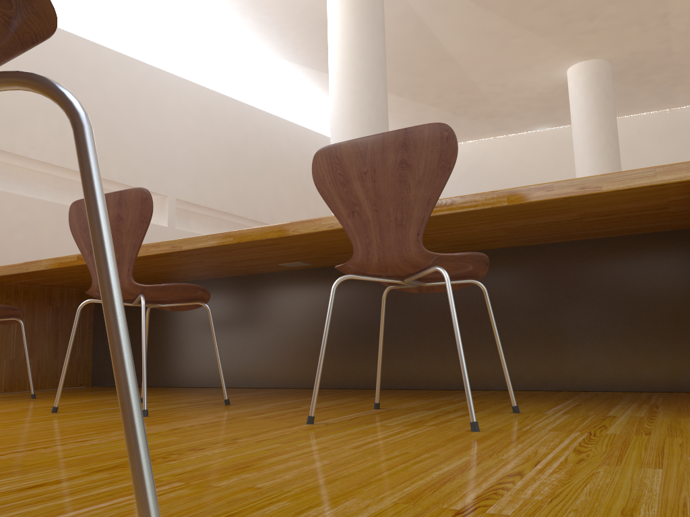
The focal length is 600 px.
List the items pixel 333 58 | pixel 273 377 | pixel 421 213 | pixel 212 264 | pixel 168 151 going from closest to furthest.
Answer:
pixel 421 213 → pixel 212 264 → pixel 273 377 → pixel 333 58 → pixel 168 151

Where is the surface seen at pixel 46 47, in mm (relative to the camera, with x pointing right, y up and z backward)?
(-2044, 1445, -4087)

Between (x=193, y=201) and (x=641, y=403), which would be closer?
(x=641, y=403)

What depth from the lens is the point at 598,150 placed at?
5.88 meters

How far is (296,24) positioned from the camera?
17.6 feet

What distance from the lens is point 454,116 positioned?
748 cm

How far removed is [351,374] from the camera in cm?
265

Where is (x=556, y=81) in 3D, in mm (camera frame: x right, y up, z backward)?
(2299, 1933, -6504)

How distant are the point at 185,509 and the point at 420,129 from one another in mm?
985

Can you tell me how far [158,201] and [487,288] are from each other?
11.2ft

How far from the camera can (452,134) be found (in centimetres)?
136

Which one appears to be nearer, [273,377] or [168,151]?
[273,377]

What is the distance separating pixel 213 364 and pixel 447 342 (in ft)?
4.12

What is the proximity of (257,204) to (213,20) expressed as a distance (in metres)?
1.75

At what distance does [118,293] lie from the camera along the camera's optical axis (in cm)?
36

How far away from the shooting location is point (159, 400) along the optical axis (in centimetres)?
228

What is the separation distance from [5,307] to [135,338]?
871 mm

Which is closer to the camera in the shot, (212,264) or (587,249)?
(587,249)

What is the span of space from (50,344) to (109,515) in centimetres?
294

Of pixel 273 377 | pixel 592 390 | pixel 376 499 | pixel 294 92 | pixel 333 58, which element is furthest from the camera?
pixel 294 92

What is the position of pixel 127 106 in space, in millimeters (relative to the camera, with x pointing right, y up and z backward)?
(-1699, 1185, -4658)

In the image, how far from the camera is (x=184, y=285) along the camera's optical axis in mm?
1920

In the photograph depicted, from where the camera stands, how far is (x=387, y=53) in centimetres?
590
